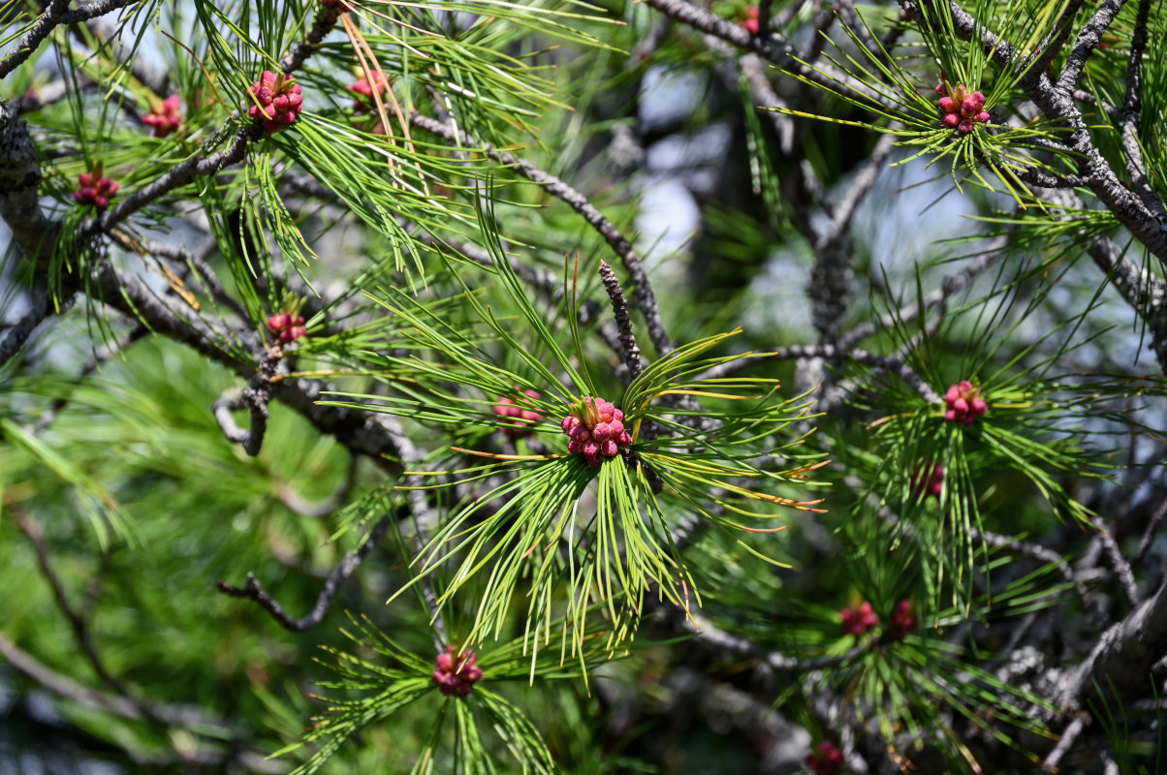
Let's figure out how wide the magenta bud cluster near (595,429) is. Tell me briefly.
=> About 0.020m across.
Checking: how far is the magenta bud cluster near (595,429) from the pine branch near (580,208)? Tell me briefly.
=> Looks like 0.104m.
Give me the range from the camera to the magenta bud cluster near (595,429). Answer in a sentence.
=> That's 0.368m.
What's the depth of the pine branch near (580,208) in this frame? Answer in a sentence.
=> It's about 0.433m away.
